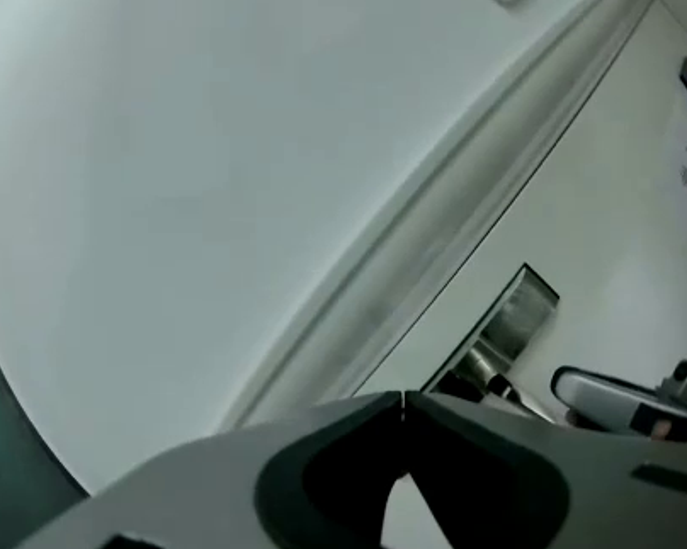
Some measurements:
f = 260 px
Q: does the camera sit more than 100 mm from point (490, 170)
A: Yes
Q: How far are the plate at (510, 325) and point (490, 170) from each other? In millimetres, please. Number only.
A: 182
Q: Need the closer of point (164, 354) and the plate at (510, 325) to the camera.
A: plate at (510, 325)
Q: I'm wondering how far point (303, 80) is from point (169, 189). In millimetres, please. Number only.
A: 216
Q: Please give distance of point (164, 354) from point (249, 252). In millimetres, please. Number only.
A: 194
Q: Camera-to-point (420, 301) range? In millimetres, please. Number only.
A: 277
